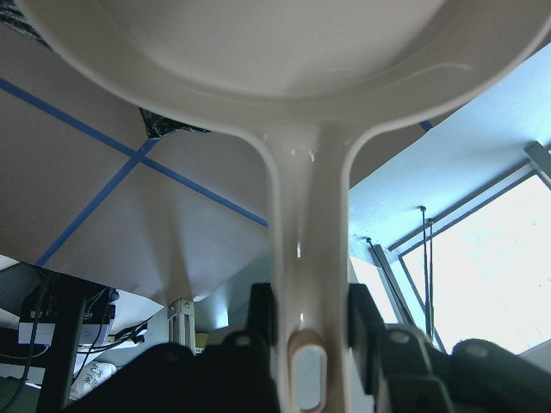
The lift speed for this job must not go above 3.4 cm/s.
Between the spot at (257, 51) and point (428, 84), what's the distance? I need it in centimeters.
8.0
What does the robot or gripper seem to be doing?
Holding a pan-like object by its handle
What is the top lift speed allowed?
3.4 cm/s
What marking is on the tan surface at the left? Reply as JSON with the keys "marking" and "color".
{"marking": "crossing straight lines", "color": "blue"}
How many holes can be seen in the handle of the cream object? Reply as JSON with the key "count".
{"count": 1}
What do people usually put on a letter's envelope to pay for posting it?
A postage stamp
